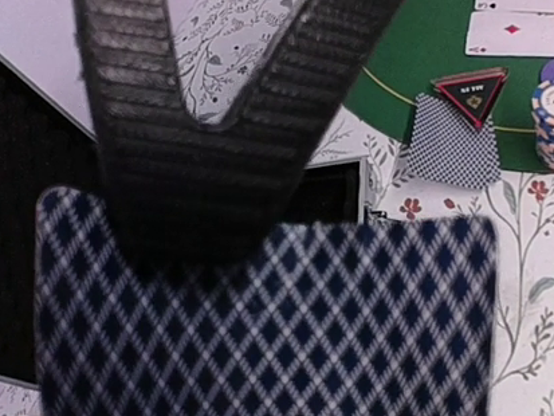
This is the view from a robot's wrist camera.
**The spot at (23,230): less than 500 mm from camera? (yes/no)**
yes

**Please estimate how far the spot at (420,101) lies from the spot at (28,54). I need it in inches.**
about 17.3 in

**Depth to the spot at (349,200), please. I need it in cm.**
about 31.8 cm

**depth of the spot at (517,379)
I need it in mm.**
about 237 mm

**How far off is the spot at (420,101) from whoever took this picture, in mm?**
about 349 mm

